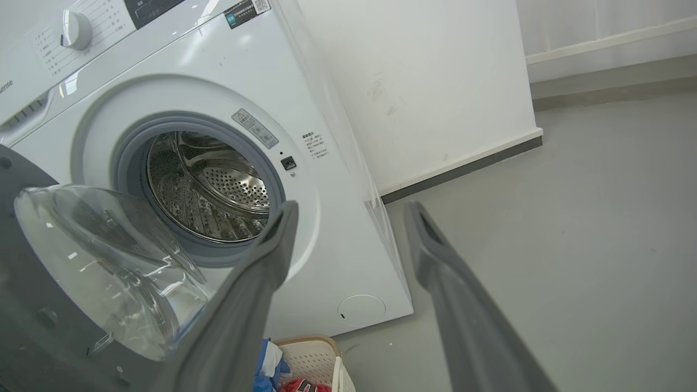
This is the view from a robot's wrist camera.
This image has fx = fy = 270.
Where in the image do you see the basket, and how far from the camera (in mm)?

(311, 359), 588 millimeters

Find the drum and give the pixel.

(212, 196)

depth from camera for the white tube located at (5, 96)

This image doesn't seem to have a white tube in it.

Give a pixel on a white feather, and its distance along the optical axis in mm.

The camera can't see the white feather from here.

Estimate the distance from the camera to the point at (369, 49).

The camera depth at the point at (369, 49) is 931 millimeters.

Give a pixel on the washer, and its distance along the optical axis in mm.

(228, 71), 412 millimeters

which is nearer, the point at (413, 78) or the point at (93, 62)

The nearer to the camera, of the point at (413, 78) and the point at (93, 62), is the point at (93, 62).

